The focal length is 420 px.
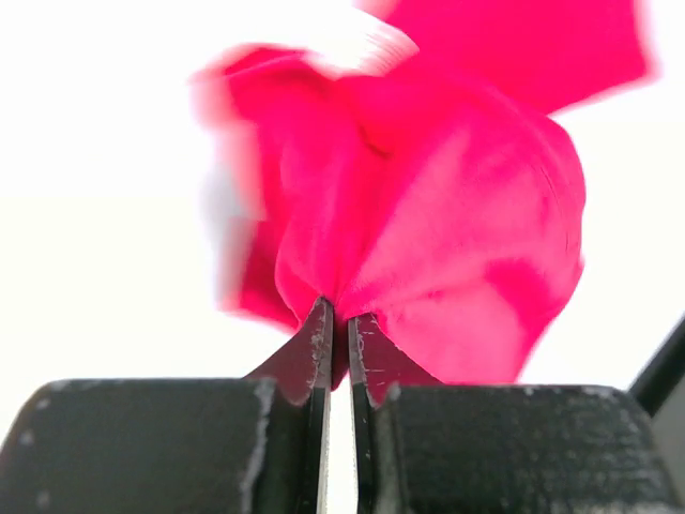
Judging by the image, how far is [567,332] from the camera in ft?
1.085

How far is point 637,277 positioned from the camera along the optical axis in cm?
33.8

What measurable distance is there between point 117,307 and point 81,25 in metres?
0.194

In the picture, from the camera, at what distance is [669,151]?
32.9cm

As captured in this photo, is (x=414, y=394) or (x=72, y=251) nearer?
(x=414, y=394)

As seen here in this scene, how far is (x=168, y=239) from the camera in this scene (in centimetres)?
28.8

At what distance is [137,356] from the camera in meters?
0.295

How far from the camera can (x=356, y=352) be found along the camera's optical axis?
94 millimetres

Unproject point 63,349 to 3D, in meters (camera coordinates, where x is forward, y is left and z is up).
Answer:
(0.290, 0.199, -0.063)

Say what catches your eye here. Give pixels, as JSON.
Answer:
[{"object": "cloth", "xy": [428, 235]}]

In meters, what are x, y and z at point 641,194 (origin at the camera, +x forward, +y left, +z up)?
(0.331, -0.238, 0.053)

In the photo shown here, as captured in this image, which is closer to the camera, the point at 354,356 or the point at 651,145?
the point at 354,356

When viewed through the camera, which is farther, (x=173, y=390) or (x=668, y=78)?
(x=668, y=78)

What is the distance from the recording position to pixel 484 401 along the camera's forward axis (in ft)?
0.108

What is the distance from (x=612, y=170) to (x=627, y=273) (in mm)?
85

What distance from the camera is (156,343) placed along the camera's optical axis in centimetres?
29.5

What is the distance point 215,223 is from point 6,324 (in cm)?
16.2

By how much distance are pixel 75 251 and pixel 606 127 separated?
0.408 m
